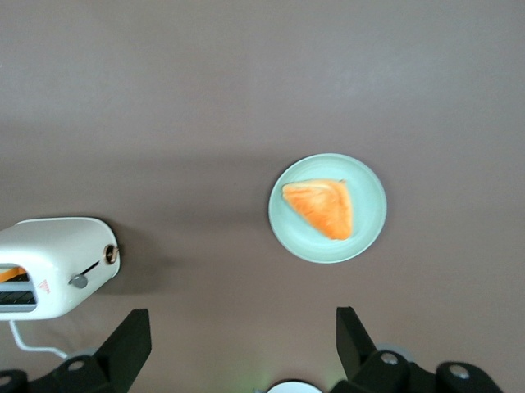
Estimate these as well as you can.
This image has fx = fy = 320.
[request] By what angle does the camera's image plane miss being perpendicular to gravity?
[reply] 16 degrees
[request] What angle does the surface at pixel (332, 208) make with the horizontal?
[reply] 20 degrees
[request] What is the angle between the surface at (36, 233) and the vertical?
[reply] 2 degrees
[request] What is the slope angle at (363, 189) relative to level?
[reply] 7 degrees
